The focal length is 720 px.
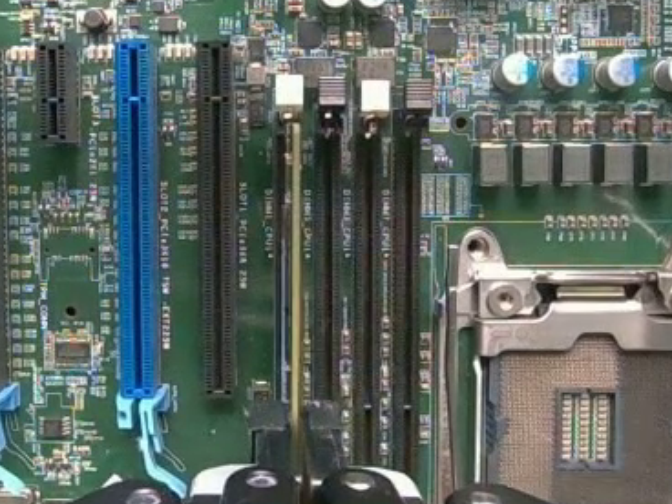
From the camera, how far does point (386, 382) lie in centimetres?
19.6

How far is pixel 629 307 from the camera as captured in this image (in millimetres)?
196

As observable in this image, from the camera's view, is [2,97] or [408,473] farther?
[408,473]

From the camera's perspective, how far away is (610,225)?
198mm

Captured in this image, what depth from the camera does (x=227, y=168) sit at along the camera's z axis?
0.598 ft

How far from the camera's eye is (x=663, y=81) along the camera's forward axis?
0.626 feet

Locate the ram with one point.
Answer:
(296, 293)

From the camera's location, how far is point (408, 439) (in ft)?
0.652

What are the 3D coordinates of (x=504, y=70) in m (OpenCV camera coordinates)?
(0.042, -0.046, 0.184)

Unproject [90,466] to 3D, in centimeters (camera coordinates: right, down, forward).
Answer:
(-6.7, 5.8, 19.4)

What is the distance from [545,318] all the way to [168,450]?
0.105 m

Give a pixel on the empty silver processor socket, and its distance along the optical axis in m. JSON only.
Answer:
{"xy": [583, 409], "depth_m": 0.202}

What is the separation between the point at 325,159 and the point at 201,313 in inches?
2.05

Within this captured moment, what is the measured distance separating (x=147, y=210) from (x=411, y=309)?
0.073m

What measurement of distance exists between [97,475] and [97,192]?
0.077 m

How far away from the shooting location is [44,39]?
0.178m

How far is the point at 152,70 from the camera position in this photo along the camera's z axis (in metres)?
0.177
